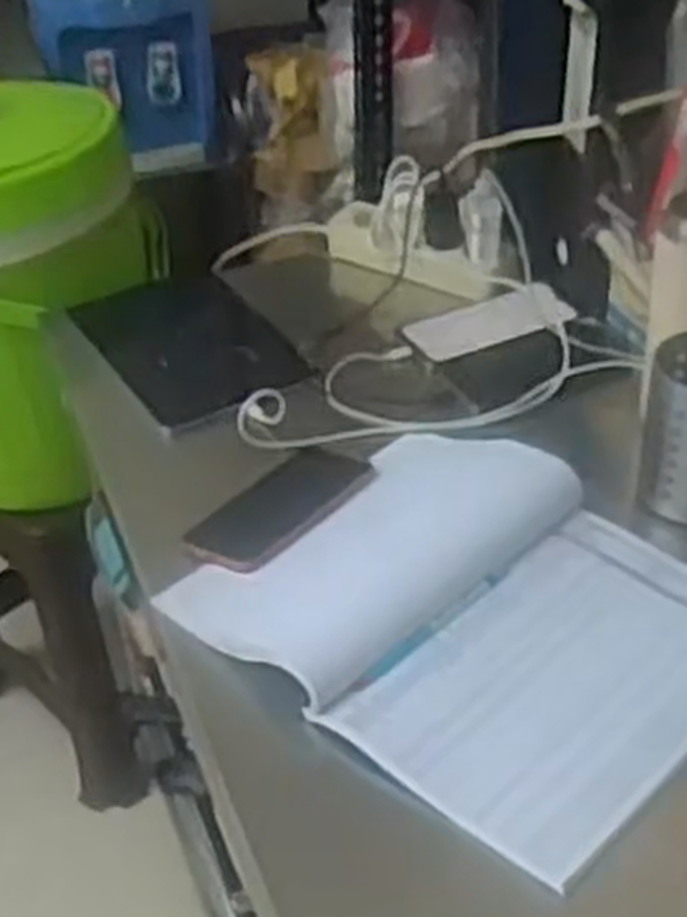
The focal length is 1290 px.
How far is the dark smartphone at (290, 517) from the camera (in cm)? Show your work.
Opposite edges: (204, 561), (347, 454)
Real span parallel to the image plane ≈ 14.5 cm
Apparent span = sqrt((347 - 204)^2 + (561 - 454)^2) = 179 px
Distance = focal length * real span / apparent span = 1290 * 14.5 / 179 = 104.5 cm
